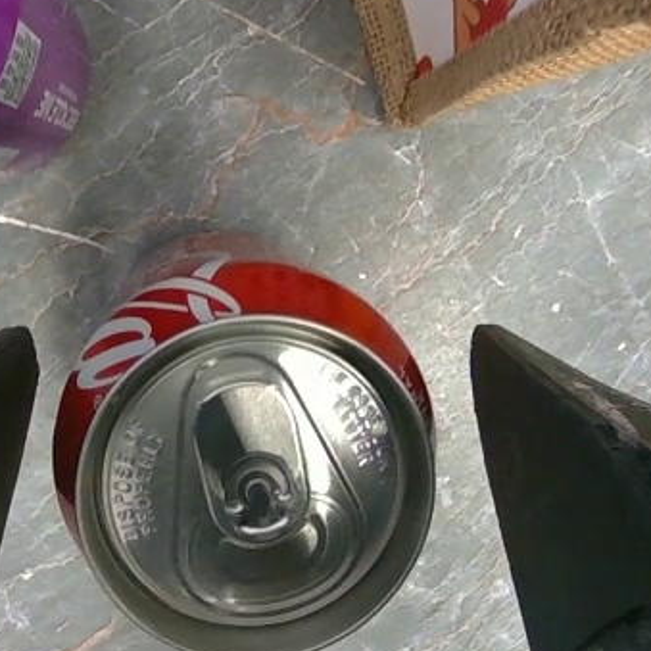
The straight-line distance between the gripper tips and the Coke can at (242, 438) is 4.2 centimeters.
